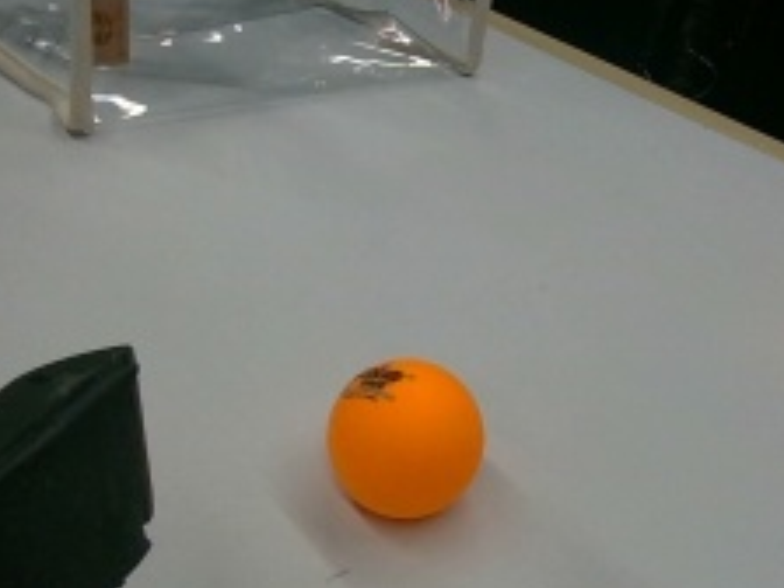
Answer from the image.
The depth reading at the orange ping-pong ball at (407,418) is 17.8 cm.
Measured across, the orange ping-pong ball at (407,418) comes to 3.7 cm.
